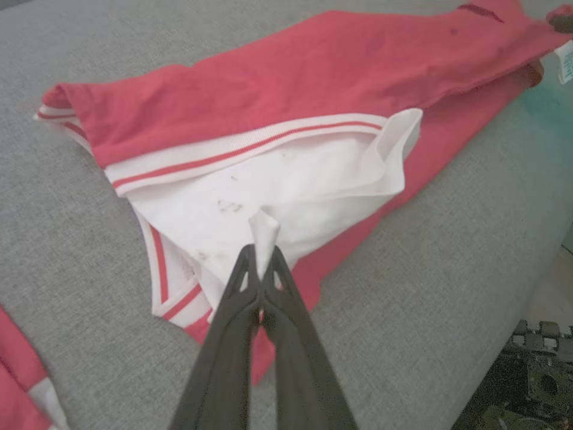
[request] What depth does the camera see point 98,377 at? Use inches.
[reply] Depth: 4.5 in.
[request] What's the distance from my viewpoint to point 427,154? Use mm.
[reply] About 212 mm.
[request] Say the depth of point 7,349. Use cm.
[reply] It's 10.6 cm away.
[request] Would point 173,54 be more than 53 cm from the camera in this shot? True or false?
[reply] False
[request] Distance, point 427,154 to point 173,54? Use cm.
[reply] About 20.2 cm.
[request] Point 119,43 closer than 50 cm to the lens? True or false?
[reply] True
